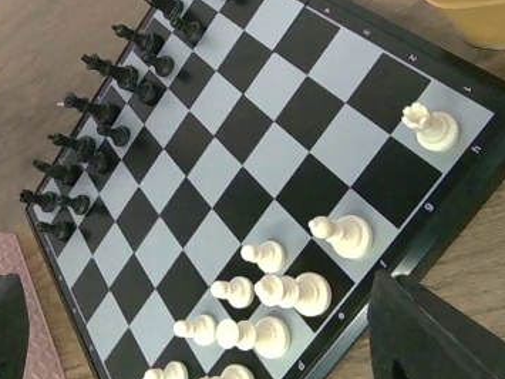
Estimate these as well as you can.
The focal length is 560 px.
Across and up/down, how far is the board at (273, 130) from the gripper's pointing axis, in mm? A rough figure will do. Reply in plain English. It's 44 mm to the right and 72 mm down in the gripper's frame.
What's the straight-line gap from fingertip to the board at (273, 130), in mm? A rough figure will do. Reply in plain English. Looks like 225 mm.
